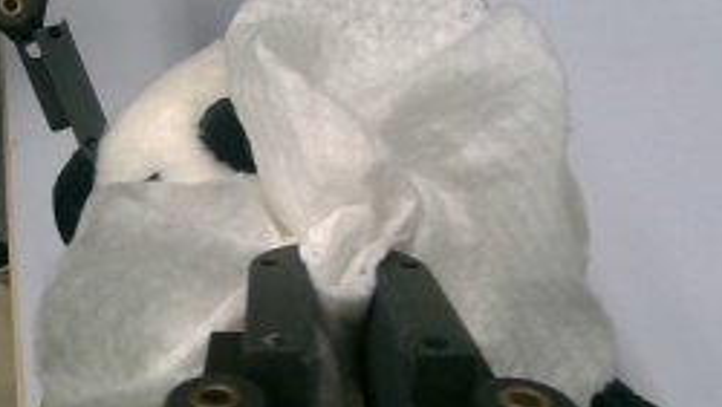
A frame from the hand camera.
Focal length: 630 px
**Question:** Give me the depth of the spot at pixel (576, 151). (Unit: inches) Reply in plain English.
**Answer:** Seen from the camera, the spot at pixel (576, 151) lies at a depth of 10.8in.

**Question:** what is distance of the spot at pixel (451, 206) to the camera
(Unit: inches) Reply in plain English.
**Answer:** From where the picture was taken, the spot at pixel (451, 206) is about 4.3in away.

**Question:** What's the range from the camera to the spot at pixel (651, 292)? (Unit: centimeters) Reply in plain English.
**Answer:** The estimated depth of the spot at pixel (651, 292) from the camera is 24.1cm.

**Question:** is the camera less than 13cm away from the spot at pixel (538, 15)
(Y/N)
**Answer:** N

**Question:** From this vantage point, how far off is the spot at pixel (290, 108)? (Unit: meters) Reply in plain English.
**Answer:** Looking through the camera, the spot at pixel (290, 108) is about 0.098m away.

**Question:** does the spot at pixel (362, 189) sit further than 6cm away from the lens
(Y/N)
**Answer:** Y

